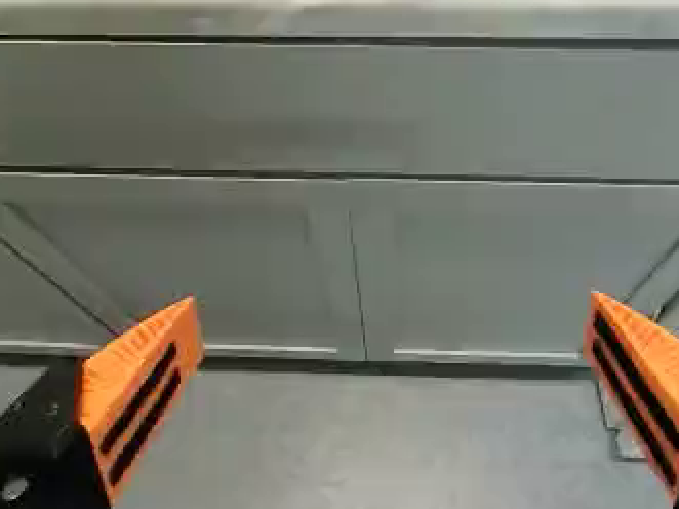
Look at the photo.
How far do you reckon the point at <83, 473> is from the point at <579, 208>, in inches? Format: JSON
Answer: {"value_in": 20.7}
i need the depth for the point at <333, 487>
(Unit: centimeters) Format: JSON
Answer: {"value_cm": 94.9}
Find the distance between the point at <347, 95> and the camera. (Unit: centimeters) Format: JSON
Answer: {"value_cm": 40.4}
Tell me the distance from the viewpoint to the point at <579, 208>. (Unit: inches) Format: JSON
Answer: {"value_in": 20.7}
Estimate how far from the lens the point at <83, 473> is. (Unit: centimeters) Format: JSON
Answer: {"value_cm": 12.9}
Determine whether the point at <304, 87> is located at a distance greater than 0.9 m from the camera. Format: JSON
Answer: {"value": false}
